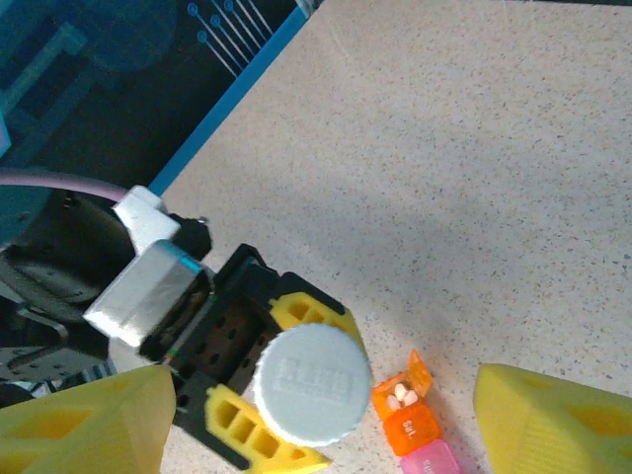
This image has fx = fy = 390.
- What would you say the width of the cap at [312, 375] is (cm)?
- It measures about 3.9 cm.
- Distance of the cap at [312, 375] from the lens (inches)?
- Estimated at 5.1 in.
